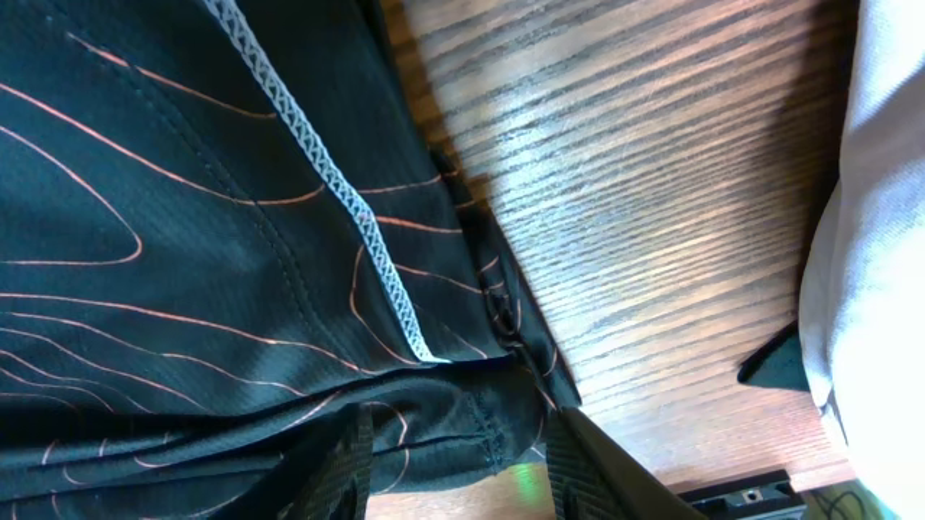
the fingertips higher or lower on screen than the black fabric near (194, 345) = lower
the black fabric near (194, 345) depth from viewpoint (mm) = 114
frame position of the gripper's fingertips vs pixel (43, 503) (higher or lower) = higher
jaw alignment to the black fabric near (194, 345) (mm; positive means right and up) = (-65, 4)
